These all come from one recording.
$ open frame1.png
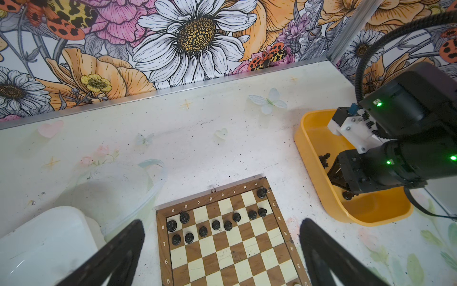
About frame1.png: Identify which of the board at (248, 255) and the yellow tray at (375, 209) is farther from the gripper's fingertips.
the yellow tray

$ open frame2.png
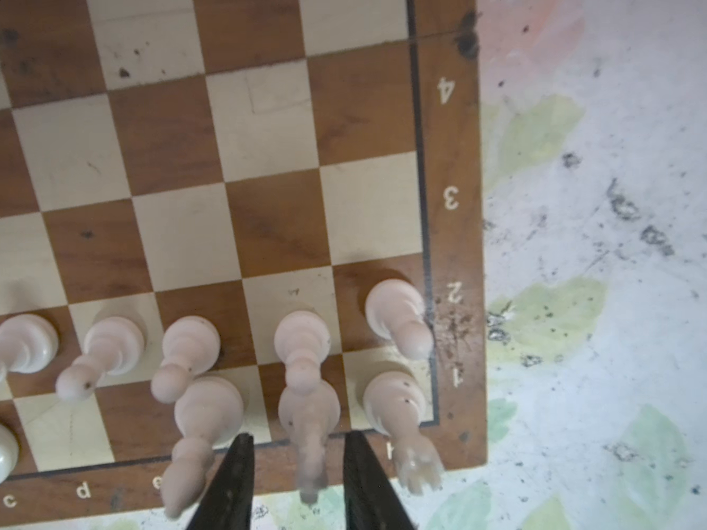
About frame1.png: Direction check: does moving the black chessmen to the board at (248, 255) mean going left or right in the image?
right

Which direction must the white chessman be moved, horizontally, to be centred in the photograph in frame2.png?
right

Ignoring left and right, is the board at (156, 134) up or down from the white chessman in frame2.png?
up

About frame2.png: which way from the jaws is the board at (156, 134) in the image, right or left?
left

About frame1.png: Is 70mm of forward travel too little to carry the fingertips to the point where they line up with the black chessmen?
yes

